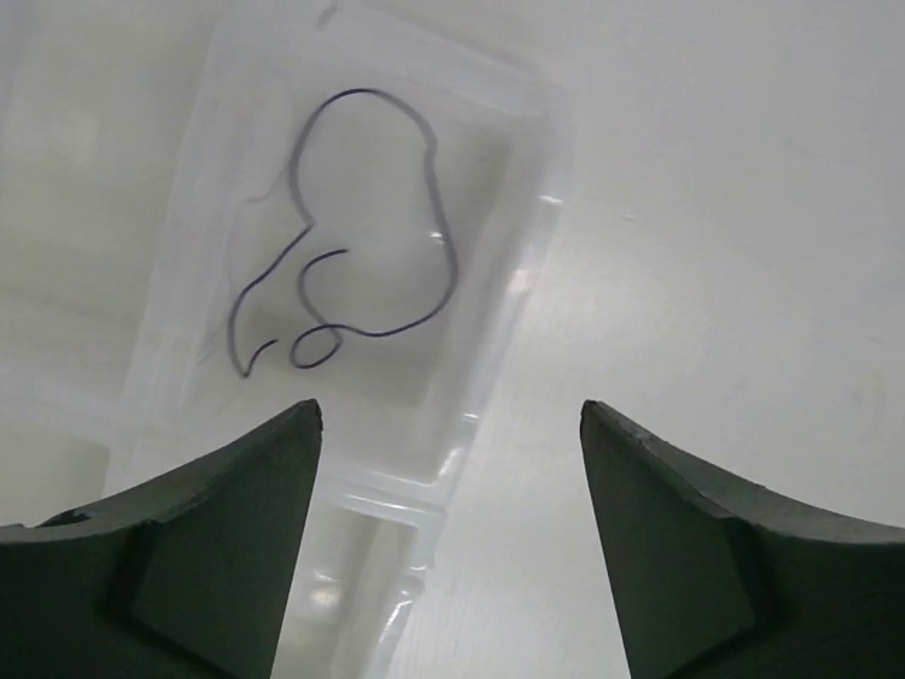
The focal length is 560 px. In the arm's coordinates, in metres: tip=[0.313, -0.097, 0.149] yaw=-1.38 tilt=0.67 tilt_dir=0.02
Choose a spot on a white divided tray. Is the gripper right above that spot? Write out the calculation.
White divided tray: pixel (152, 116)
Going straight down, the gripper lands at: (418, 322)
Offset right in the picture ≈ -0.117 m
Offset up in the picture ≈ 0.096 m
Picture right, in the arm's axes = (cos(yaw), sin(yaw)) = (cos(-1.38), sin(-1.38)) = (0.190, -0.982)
Picture up, in the arm's axes = (-sin(yaw), cos(yaw)) = (0.982, 0.190)
Move = offset right · picture right + offset up · picture up = -0.117 · (0.190, -0.982) + 0.096 · (0.982, 0.190) = (0.072, 0.133) m
Target = tip + move = (0.313, -0.097) + (0.072, 0.133) = (0.385, 0.036) m
Length of the move = √(0.072² + 0.133²) = 0.151 m
Lined up (within 0.02 m)? 0.151 ≥ 0.02, so no
